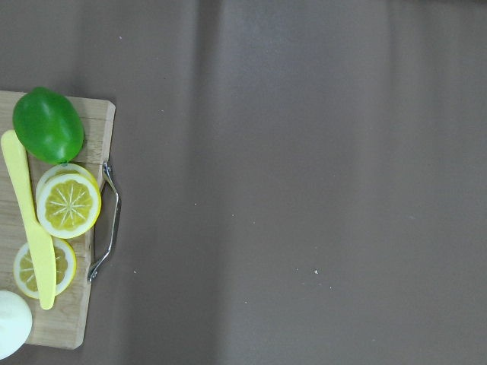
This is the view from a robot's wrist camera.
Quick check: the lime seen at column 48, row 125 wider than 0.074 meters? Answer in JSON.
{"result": false}
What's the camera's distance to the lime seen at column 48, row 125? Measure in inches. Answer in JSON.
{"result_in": 11.8}
